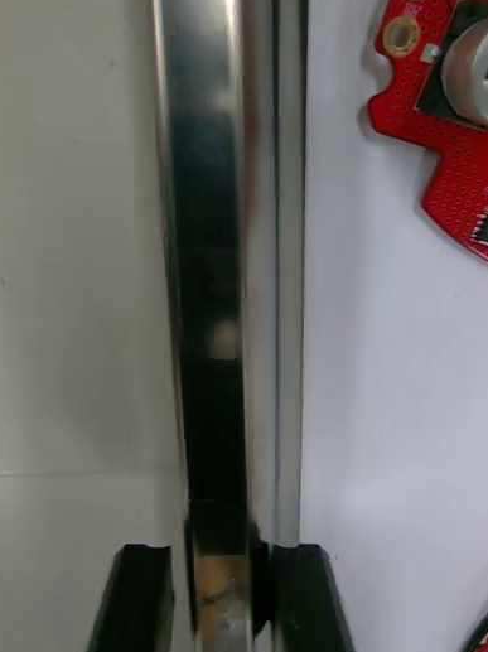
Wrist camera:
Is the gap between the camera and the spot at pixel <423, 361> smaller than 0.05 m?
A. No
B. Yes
A.

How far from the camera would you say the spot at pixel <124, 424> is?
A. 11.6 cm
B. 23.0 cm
A.

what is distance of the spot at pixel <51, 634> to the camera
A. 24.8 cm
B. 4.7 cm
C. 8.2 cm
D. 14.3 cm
D.

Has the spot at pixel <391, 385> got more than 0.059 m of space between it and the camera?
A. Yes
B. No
A.

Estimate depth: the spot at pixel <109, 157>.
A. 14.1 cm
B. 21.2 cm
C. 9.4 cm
C.

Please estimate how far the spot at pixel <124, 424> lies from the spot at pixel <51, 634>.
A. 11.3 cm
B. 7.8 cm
B.

